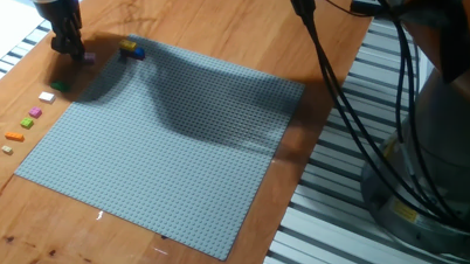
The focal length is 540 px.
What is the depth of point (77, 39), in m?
1.049
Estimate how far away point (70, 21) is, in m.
0.968
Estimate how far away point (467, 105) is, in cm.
53.3
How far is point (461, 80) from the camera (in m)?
0.519
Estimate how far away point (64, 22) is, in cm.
96.1
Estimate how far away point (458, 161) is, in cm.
66.1
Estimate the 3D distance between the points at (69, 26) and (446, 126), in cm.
64.6
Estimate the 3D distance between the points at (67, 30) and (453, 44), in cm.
67.1
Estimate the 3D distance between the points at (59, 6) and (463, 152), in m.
0.660
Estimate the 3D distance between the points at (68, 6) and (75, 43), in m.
0.098
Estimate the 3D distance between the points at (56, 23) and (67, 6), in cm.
4.0
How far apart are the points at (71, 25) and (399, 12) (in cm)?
61.2
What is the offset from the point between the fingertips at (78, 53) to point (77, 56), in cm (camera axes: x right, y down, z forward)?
0.4, 0.9, -2.7
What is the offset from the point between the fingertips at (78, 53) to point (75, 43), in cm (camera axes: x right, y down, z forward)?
0.6, -1.3, -5.5
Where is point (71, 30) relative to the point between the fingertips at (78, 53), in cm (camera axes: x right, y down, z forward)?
0.6, -3.3, -8.1
